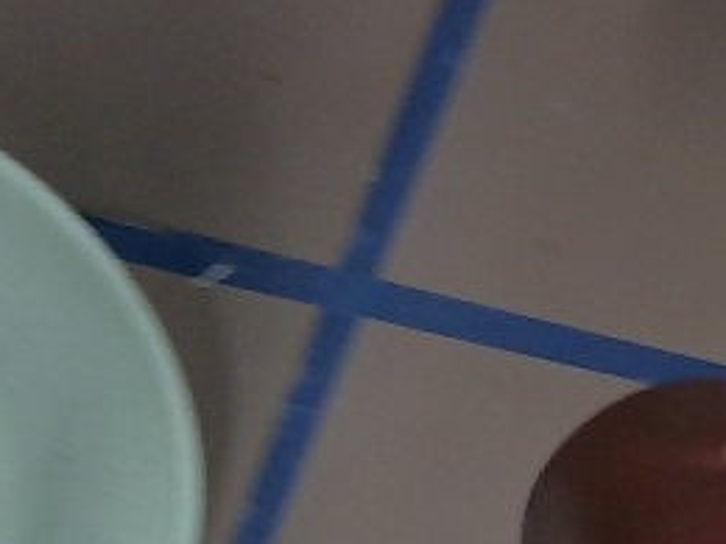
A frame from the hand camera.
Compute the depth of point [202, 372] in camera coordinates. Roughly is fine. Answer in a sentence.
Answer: In camera coordinates, point [202, 372] has a depth of 30cm.
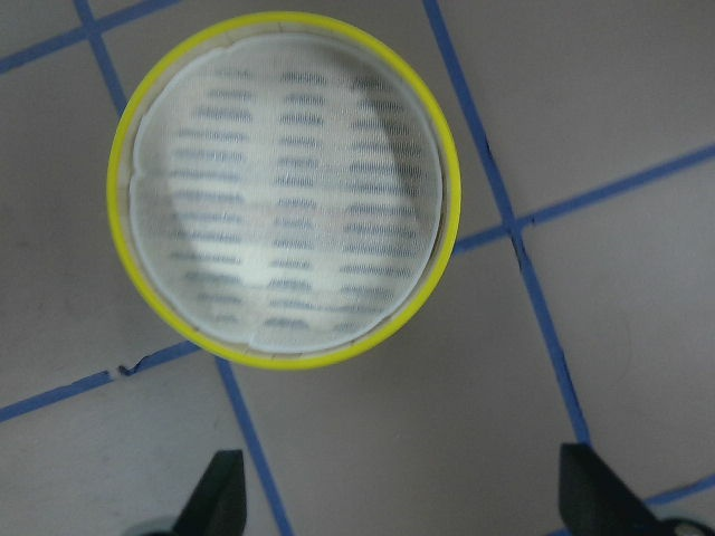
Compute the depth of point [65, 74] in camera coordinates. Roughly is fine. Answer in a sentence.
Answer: In camera coordinates, point [65, 74] has a depth of 37cm.
